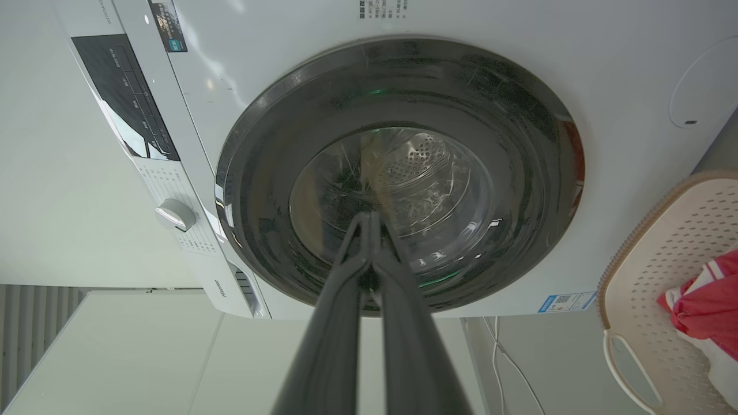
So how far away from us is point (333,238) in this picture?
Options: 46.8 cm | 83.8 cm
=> 46.8 cm
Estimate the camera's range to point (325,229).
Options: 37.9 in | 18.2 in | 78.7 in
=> 18.2 in
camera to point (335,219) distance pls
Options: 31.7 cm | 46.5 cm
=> 46.5 cm
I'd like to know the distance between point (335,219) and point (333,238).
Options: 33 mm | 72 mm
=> 33 mm
